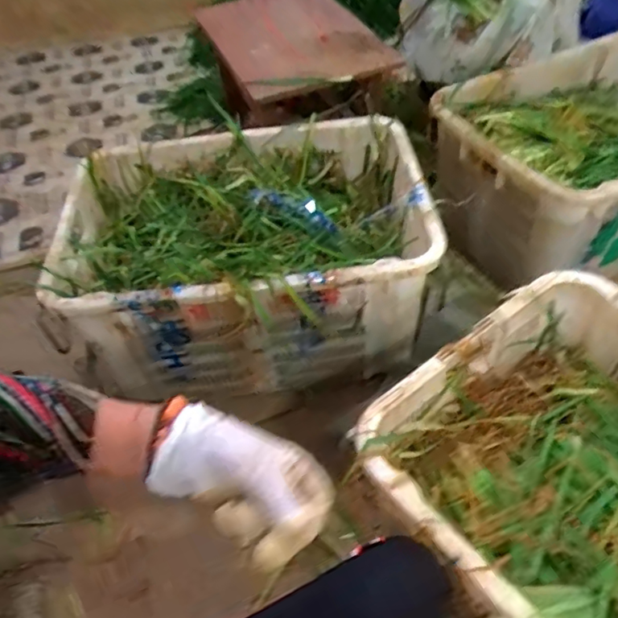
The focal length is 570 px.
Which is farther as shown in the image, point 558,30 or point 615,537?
point 558,30

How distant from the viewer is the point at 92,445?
0.407 metres

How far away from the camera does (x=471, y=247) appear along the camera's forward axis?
1.394 meters

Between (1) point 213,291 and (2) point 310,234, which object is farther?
(2) point 310,234

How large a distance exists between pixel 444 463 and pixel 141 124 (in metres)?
2.165

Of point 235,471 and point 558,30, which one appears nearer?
point 235,471

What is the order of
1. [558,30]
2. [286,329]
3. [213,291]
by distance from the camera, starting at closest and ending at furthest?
[213,291], [286,329], [558,30]

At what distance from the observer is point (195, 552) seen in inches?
39.00

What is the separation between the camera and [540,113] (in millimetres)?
1317

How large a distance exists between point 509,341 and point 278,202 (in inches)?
22.33

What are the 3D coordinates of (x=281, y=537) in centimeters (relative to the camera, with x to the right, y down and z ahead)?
(-1.8, 14.6, 36.2)

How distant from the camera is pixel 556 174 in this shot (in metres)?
1.150

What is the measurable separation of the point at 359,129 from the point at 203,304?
2.079 ft

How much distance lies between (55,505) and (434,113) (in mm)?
1177

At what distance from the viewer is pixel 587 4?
83.02 inches

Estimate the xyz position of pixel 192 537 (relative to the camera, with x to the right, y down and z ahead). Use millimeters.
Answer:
(-209, 409, 1016)

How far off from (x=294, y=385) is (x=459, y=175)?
64.0cm

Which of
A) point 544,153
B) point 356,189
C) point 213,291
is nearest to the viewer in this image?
point 213,291

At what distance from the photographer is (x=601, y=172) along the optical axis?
3.774 feet

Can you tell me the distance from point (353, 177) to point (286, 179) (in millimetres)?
204

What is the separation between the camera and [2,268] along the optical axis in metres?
1.613

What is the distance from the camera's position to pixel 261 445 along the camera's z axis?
1.347ft

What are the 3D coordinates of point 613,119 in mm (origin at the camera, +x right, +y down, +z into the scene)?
(705, -439, 1312)
